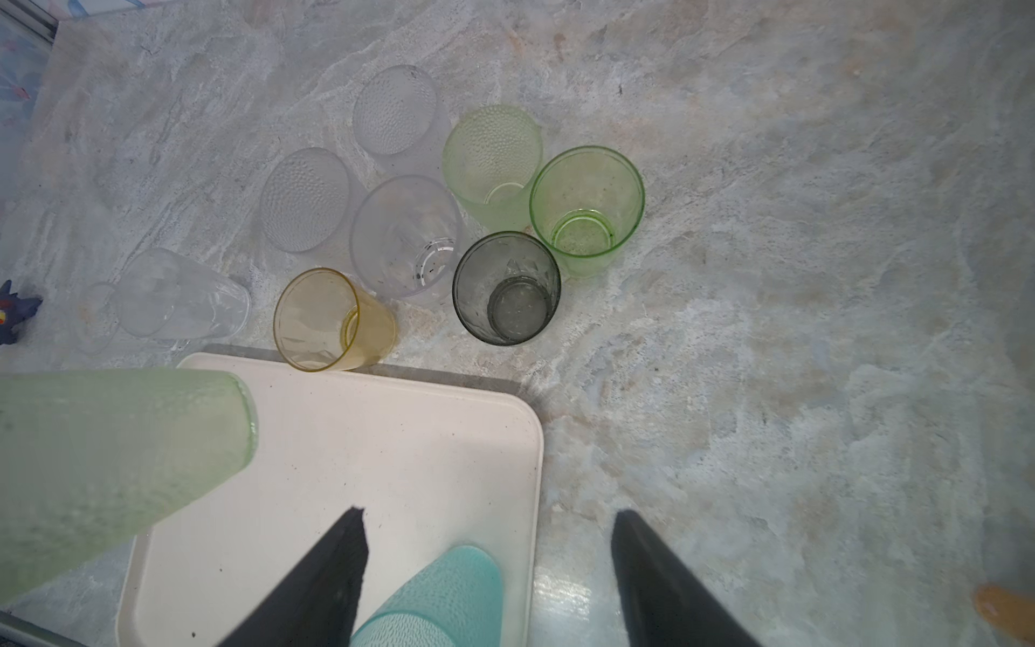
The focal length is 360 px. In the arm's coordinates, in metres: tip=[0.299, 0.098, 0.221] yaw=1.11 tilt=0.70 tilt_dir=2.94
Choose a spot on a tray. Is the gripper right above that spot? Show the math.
Tray: at (429, 454)
Where the gripper would land: (541, 445)
Gap right in the picture ≈ -0.097 m
Gap up in the picture ≈ -0.009 m
Picture right, in the arm's axes = (cos(yaw), sin(yaw)) = (cos(1.11), sin(1.11)) = (0.445, 0.896)
Picture up, in the arm's axes = (-sin(yaw), cos(yaw)) = (-0.896, 0.445)
Move = gap right * picture right + gap up * picture up = -0.097 * (0.445, 0.896) + (-0.009) * (-0.896, 0.445) = (-0.035, -0.091) m
Target = tip + move = (0.299, 0.098) + (-0.035, -0.091) = (0.264, 0.007) m
Length of the move = sqrt((-0.035)^2 + (-0.091)^2) = 0.097 m
Lined up (within 0.02 m)? 0.097 >= 0.02, so no
